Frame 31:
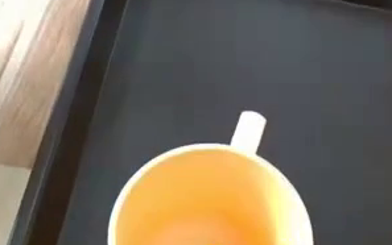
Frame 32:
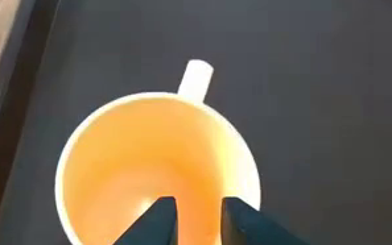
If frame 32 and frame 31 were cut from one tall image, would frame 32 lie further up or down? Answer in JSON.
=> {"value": "down"}
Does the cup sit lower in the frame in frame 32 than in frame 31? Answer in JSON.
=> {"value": "no"}
